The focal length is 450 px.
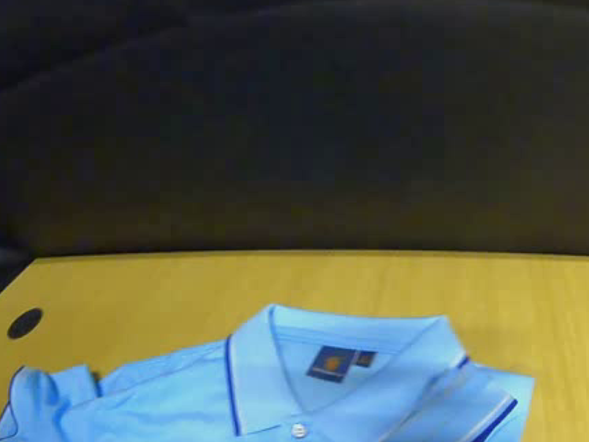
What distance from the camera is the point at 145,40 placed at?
0.864 ft

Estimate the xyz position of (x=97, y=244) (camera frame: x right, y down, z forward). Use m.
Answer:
(-0.242, 0.021, 0.503)

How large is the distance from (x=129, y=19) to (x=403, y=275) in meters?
0.31

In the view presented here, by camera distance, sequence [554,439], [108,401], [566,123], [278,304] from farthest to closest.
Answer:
[278,304], [108,401], [566,123], [554,439]

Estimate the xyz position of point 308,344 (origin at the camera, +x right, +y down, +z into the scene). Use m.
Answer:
(0.009, 0.104, 0.316)

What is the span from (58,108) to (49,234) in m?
0.24

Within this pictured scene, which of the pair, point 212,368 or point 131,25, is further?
point 212,368

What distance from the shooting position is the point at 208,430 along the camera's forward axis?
25.5cm

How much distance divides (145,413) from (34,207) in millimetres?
315

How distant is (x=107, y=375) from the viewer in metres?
0.32

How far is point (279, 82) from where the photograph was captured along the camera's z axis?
27.5 centimetres

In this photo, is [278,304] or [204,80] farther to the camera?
[278,304]

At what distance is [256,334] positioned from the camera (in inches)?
12.86

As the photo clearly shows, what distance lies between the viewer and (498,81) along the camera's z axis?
234 mm

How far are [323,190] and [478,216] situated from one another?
12.5 cm

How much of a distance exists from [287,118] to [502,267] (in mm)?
219

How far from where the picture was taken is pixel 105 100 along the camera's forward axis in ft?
1.01

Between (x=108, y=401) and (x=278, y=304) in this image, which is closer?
(x=108, y=401)

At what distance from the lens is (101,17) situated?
0.823 ft

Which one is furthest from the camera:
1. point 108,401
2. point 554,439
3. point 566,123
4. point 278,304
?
point 278,304

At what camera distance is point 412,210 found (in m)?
0.34

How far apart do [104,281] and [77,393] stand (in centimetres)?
18.3

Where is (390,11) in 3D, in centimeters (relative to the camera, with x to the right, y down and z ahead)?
(4.7, -13.8, 22.1)
